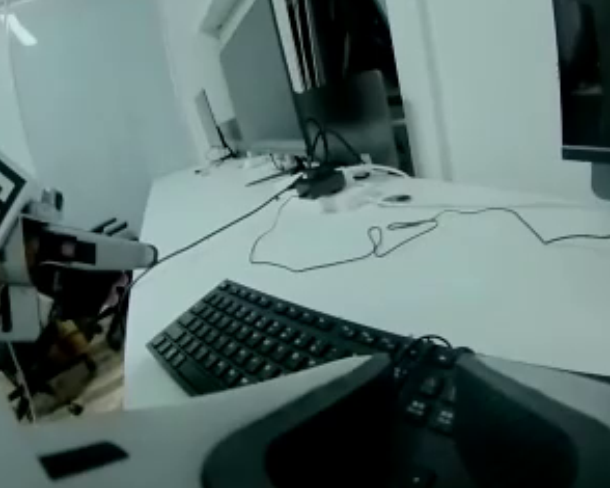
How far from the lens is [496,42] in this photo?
1.343ft

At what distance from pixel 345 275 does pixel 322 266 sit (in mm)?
47

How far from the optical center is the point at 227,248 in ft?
2.003

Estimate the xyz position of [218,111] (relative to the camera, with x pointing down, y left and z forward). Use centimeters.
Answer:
(-104.8, 75.0, 252.4)

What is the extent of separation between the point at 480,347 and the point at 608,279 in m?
0.151

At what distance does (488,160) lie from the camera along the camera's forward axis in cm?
54.2

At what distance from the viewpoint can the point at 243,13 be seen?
1738mm

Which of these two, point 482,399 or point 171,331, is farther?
point 171,331

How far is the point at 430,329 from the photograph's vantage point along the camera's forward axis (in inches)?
10.25

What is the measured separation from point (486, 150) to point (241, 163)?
54.50 inches

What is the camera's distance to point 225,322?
33.6 centimetres

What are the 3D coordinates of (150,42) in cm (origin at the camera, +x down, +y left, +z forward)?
(-146.6, 130.9, 220.0)

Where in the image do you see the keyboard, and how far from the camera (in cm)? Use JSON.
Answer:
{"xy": [256, 335], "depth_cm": 29.7}

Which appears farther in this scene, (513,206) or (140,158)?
(140,158)

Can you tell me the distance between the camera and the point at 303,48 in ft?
4.321

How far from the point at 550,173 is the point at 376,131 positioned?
40.2cm

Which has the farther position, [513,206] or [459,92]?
[459,92]

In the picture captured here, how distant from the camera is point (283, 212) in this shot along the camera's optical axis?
2.308ft
